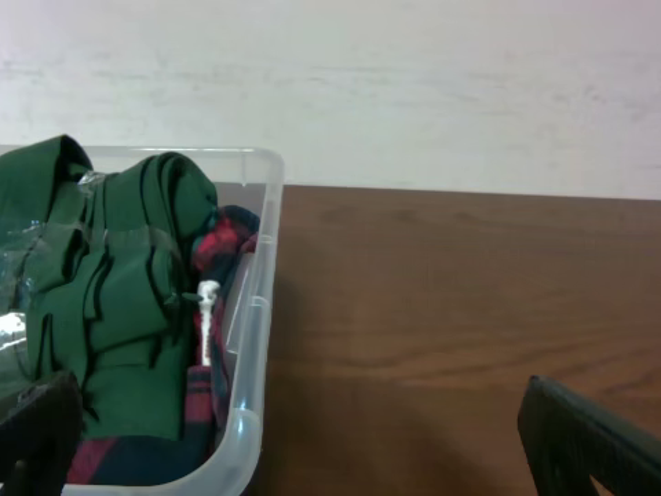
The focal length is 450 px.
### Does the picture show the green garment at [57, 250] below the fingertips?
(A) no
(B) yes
A

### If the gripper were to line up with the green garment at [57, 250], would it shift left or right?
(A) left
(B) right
A

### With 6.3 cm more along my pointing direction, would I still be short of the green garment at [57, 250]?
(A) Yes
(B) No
A

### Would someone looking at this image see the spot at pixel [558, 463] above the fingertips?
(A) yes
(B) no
B

